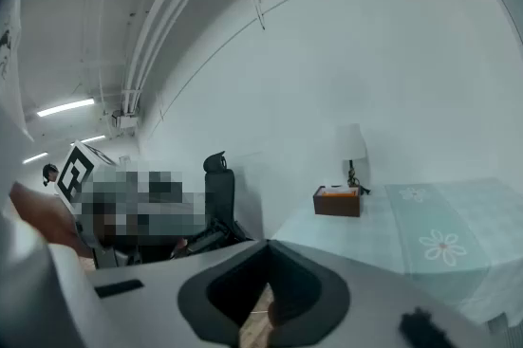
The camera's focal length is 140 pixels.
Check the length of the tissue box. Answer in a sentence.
I'd put the tissue box at 7.7 in.
